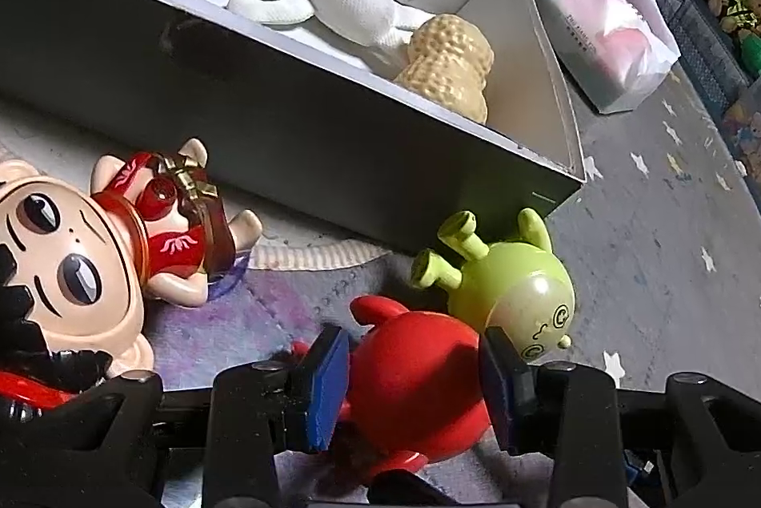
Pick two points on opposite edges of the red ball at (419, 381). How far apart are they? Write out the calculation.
Actual span ≈ 4.0 cm
Edge pixels: (416, 452), (422, 312)
Span in the image = √((422 - 416)² + (452 - 312)²) = 140 px
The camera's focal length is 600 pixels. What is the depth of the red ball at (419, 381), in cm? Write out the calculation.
Depth = focal length × actual span / span in the image = 600 × 4.0 / 140 = 17.1 cm
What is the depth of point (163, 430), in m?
0.087
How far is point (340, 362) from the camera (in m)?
0.131
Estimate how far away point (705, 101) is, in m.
1.964
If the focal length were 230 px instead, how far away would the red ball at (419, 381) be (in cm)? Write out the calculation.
Depth = focal length × actual span / span in the image = 230 × 4.0 / 140 = 6.6 cm
